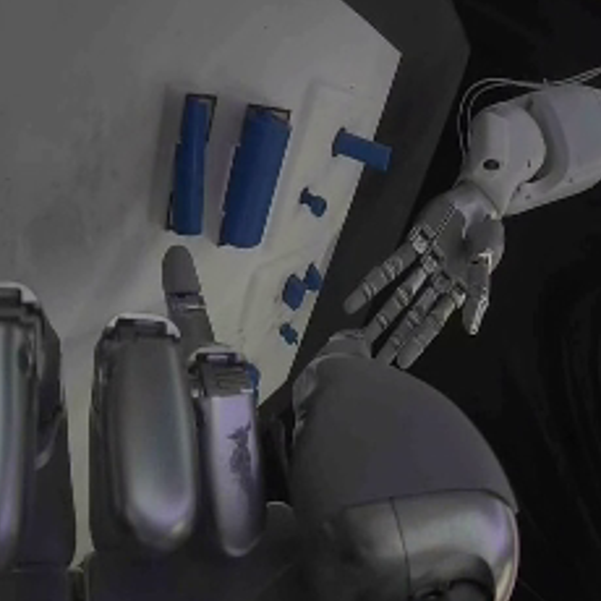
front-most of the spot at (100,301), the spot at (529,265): The spot at (100,301).
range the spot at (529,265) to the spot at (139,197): 895 mm.
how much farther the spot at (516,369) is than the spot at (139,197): 623 mm.
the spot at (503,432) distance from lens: 808 mm.
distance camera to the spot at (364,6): 263 mm.
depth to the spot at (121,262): 179 mm.
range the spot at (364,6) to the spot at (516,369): 797 mm.
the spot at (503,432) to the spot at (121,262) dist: 934 mm.
